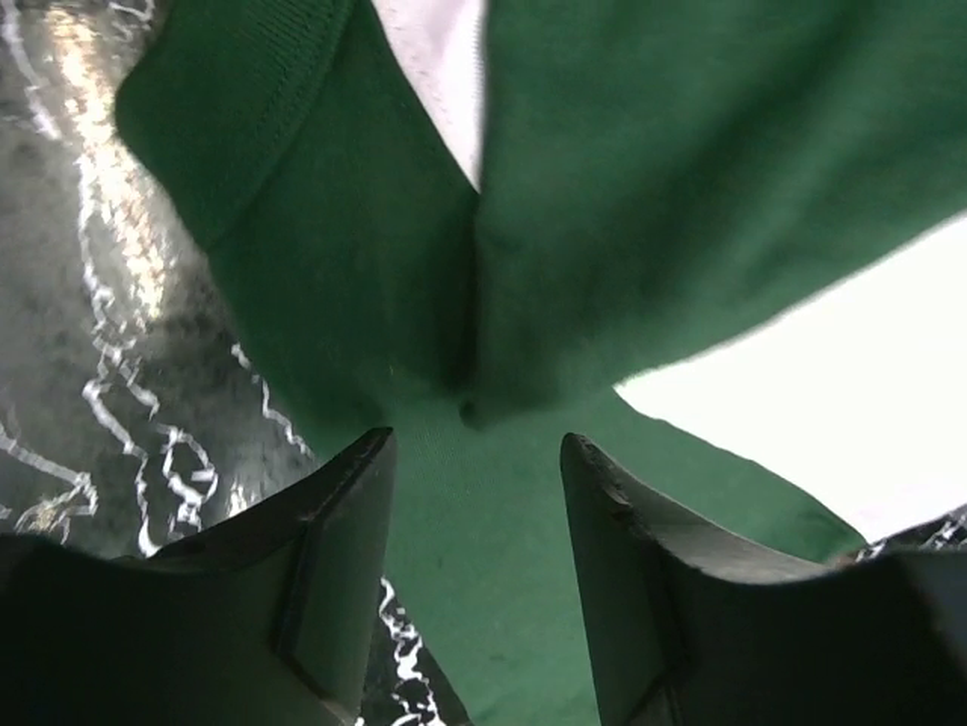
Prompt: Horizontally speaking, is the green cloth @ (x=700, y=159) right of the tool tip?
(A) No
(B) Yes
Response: B

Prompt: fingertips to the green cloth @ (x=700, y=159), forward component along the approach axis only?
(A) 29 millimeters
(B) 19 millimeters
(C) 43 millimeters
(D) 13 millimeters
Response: C

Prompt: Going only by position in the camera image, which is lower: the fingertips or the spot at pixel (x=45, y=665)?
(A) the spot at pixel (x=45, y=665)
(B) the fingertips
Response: A

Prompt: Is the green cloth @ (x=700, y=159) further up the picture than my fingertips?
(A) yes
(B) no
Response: A

